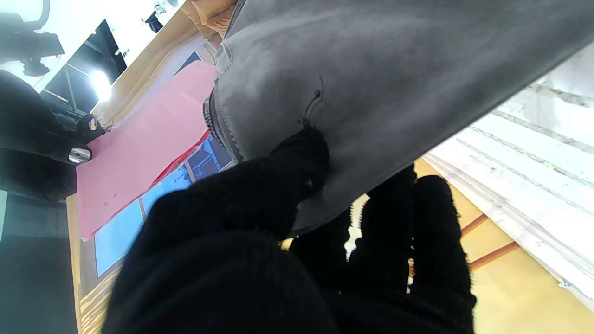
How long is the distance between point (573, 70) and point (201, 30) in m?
1.102

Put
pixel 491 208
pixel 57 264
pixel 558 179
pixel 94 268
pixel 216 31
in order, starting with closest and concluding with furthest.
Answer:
pixel 558 179, pixel 491 208, pixel 94 268, pixel 216 31, pixel 57 264

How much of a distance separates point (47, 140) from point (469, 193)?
0.586 meters

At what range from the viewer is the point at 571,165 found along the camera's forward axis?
0.195 m

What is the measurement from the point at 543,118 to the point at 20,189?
0.450m

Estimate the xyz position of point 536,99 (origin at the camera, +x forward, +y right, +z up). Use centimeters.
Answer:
(17.7, 17.1, 4.9)

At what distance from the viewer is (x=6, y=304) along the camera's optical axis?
1.793m

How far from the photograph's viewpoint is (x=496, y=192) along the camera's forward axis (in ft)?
1.164

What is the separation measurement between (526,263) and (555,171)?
31.1cm

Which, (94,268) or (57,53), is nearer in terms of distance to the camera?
(57,53)

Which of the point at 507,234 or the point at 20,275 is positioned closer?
the point at 507,234

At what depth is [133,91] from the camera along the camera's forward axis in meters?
1.026

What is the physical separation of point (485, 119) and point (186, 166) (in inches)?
28.28

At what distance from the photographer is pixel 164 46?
1024 mm

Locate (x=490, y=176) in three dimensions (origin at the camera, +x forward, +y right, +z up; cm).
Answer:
(33.4, 25.9, -1.0)

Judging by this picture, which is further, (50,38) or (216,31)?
(216,31)

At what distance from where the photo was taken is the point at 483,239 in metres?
0.454

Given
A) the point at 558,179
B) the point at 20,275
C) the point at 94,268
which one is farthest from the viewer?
the point at 20,275

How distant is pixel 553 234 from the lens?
11.88 inches

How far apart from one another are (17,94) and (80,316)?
78.7 cm

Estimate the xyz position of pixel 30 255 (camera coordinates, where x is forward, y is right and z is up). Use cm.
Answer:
(205.8, -219.9, -71.1)

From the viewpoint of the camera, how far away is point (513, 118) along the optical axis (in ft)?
0.696

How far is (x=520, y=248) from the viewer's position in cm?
43.3
